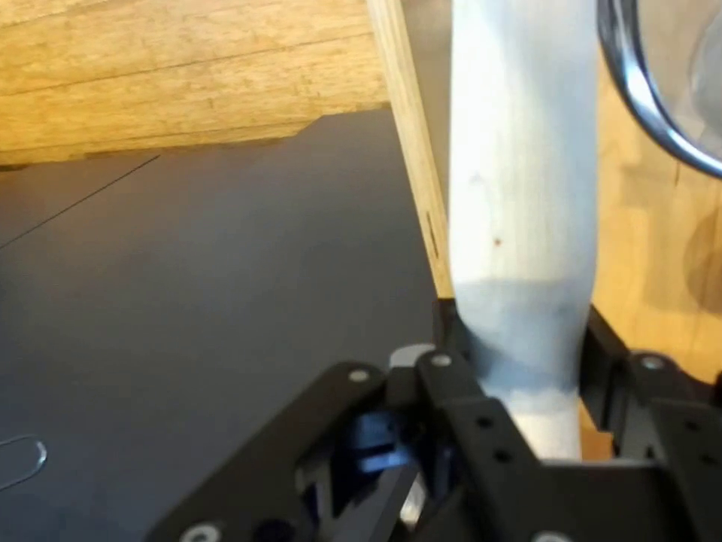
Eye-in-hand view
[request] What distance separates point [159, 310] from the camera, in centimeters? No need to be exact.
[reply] About 64 cm from the camera.
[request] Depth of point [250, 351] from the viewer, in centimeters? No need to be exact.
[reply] The depth is 52 cm.
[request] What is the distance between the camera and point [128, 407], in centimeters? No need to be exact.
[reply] 50 cm, roughly.
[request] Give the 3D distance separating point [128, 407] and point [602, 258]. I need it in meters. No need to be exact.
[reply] Straight line: 0.41 m.
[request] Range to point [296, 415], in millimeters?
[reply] The camera is 106 mm from point [296, 415].
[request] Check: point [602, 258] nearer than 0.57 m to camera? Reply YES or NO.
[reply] YES
